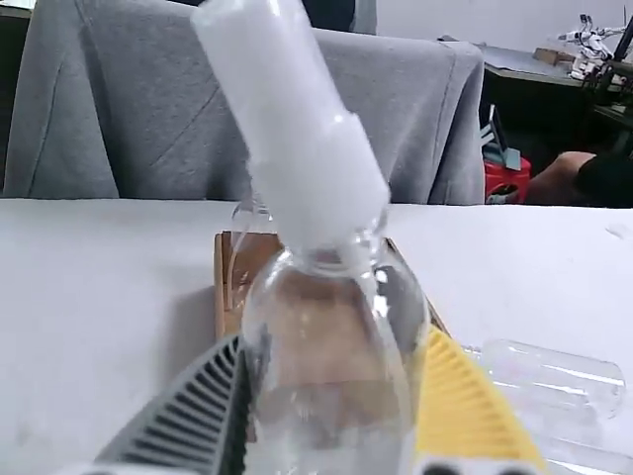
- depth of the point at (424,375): 9.8 cm
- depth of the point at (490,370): 34.2 cm
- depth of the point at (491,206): 58.2 cm
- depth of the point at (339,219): 8.3 cm
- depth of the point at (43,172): 43.4 cm
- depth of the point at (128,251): 39.5 cm
